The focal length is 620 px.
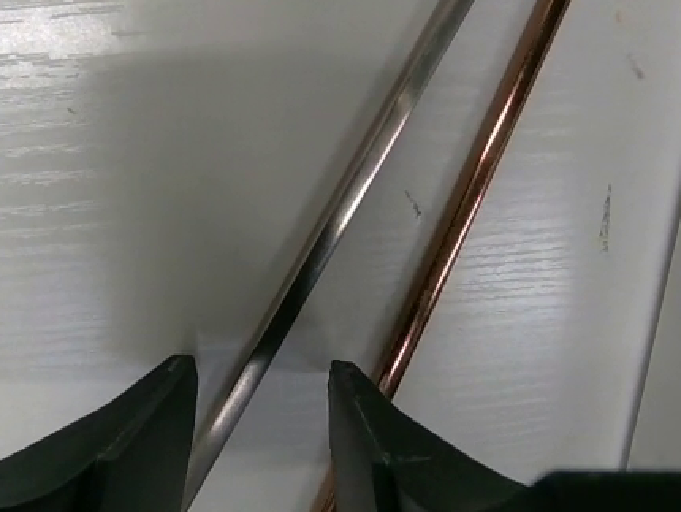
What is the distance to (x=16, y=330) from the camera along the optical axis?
0.134 m

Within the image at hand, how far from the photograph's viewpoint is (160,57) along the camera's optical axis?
117 millimetres

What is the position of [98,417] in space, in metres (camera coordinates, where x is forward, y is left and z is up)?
(0.097, 0.040, -0.027)

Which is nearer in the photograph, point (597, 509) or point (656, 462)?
point (597, 509)

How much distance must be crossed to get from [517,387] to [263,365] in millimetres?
68

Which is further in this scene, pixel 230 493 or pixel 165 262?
pixel 230 493

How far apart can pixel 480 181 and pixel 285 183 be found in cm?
4.2

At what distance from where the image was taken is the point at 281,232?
136 millimetres

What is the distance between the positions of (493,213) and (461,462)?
0.071 m

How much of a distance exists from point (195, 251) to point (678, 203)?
0.364 feet

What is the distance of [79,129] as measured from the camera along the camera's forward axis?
0.119 m

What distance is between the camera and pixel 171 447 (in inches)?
4.52

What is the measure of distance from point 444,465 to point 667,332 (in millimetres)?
103

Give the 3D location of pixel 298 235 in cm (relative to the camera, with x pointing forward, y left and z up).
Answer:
(13.7, 0.9, 0.4)

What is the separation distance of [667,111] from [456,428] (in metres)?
0.091

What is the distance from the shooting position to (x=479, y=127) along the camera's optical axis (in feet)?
0.441

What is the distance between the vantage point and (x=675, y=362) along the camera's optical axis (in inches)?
6.25

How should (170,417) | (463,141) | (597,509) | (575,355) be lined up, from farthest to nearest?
(575,355)
(463,141)
(170,417)
(597,509)

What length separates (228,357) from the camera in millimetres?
147

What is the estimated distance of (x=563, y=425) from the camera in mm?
176

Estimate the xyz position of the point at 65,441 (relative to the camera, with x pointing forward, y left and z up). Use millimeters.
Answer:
(87, 41, -27)

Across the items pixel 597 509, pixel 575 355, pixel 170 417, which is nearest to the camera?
pixel 597 509

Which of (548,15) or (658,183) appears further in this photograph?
(658,183)
